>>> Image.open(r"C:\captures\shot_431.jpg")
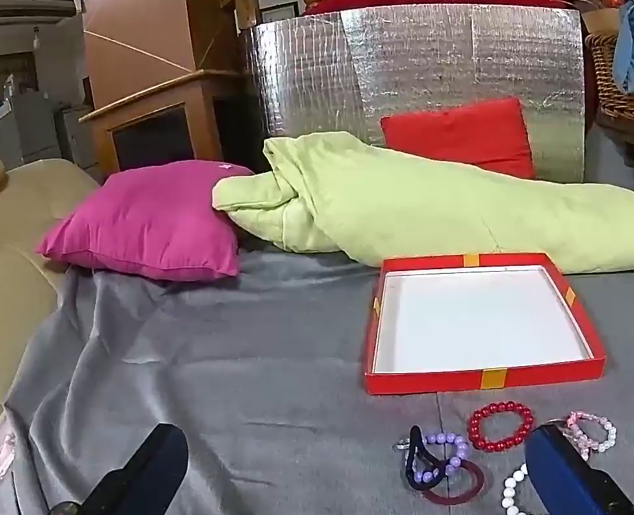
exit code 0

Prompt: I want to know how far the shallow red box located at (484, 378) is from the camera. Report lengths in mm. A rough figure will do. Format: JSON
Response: {"estimate_mm": 364}

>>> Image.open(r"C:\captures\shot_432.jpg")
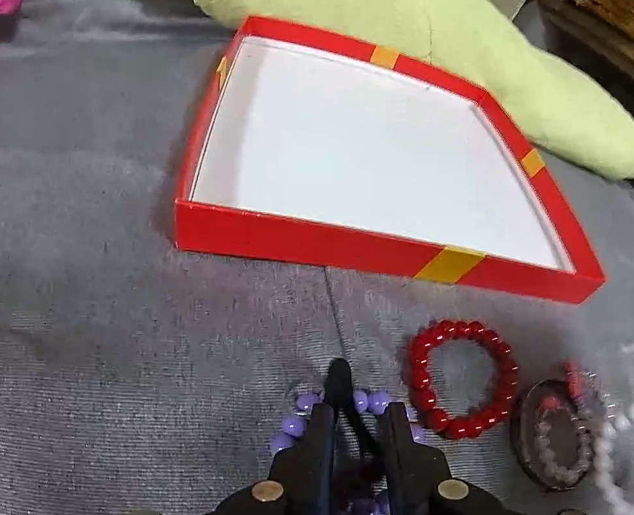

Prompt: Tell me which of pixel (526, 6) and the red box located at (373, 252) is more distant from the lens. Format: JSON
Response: {"estimate": "pixel (526, 6)"}

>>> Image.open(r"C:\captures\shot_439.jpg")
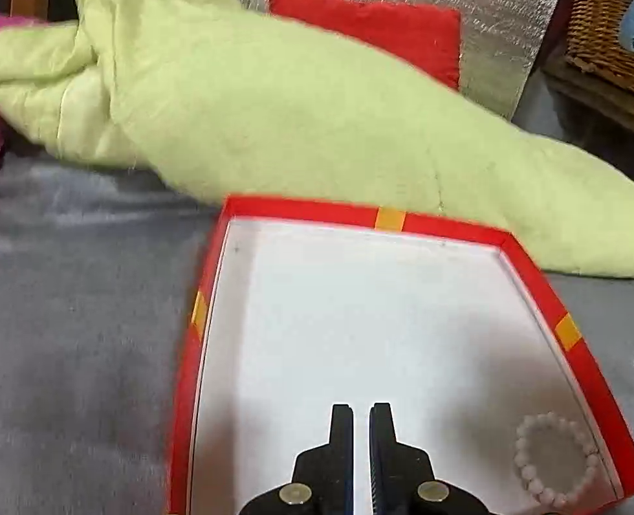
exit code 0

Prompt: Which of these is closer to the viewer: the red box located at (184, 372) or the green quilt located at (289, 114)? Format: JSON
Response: {"estimate": "red box"}

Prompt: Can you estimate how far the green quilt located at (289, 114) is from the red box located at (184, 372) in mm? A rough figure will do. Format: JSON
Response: {"estimate_mm": 202}

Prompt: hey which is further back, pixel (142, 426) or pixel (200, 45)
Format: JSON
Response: {"estimate": "pixel (200, 45)"}

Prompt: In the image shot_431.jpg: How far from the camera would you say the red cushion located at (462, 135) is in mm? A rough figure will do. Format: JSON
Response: {"estimate_mm": 1025}

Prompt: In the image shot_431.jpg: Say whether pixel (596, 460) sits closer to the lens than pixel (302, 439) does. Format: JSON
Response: {"estimate": true}

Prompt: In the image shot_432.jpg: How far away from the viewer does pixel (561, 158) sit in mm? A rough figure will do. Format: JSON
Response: {"estimate_mm": 451}

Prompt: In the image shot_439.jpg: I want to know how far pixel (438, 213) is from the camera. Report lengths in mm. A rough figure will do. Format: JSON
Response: {"estimate_mm": 345}

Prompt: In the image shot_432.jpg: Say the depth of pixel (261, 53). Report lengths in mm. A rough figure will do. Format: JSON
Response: {"estimate_mm": 327}

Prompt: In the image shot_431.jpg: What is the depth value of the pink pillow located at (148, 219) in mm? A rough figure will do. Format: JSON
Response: {"estimate_mm": 678}

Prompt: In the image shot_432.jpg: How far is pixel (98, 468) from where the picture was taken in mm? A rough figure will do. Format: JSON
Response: {"estimate_mm": 105}

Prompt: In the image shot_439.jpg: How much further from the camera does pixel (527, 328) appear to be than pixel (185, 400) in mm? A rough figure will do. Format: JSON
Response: {"estimate_mm": 102}

